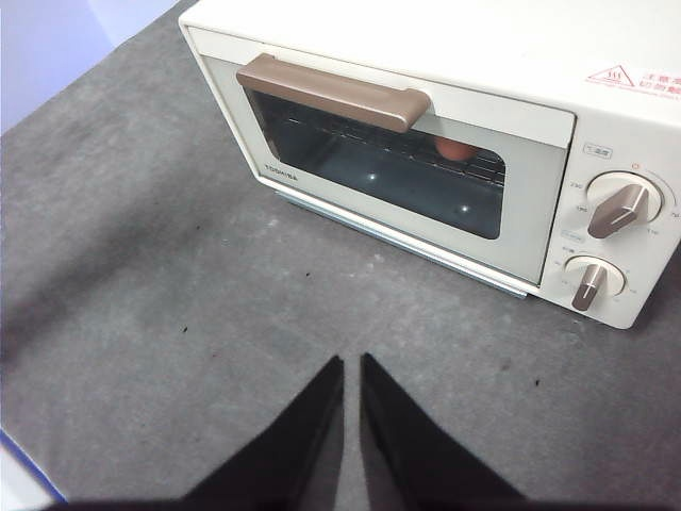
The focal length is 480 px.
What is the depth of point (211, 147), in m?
0.592
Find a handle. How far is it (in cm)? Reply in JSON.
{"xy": [384, 106], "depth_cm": 27.9}
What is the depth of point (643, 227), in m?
0.261
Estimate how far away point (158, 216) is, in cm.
53.8
